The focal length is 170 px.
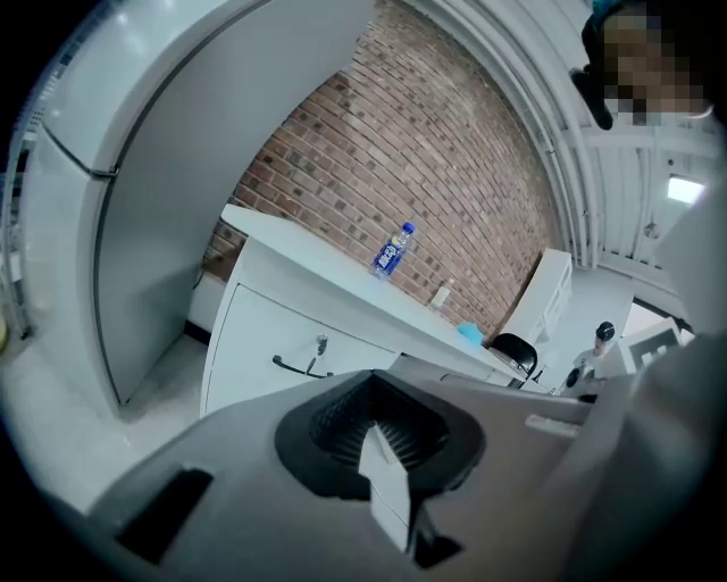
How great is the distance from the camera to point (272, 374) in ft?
0.865

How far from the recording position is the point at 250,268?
20.3cm

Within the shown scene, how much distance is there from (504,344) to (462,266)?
86.2 cm

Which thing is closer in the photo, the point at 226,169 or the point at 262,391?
the point at 262,391

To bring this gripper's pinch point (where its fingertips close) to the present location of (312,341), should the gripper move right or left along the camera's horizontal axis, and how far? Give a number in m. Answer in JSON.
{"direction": "left", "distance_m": 0.098}

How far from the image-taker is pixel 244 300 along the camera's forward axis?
215 millimetres

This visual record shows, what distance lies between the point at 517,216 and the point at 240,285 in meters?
1.683

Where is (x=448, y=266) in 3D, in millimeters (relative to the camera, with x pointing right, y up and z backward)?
(484, 122, -977)

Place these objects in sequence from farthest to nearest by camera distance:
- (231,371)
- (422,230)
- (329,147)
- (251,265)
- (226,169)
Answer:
1. (422,230)
2. (329,147)
3. (226,169)
4. (231,371)
5. (251,265)

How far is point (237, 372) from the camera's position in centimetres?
24.3

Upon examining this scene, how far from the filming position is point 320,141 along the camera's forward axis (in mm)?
587

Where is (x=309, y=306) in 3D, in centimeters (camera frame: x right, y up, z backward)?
(-8.6, -2.9, -24.5)

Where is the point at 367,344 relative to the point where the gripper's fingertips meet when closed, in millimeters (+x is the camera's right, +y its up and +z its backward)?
(-9, -53, -194)

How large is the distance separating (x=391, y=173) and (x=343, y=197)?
0.845 feet

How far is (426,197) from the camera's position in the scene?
800 millimetres

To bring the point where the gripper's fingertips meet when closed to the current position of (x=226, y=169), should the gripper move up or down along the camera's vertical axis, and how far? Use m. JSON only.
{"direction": "up", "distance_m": 0.423}

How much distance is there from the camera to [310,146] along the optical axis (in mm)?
583

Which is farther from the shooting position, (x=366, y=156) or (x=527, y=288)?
(x=527, y=288)

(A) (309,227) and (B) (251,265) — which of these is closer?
(B) (251,265)

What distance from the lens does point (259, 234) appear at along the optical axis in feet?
0.478

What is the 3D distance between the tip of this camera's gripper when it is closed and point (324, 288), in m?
0.158

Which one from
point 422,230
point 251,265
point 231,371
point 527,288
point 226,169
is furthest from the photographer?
point 527,288

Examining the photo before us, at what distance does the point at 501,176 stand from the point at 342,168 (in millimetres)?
1088

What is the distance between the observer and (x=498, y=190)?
2.993 feet

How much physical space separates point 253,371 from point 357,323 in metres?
0.204

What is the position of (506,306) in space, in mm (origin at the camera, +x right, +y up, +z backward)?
(1276, -181, -1333)

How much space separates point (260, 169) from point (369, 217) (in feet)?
1.698
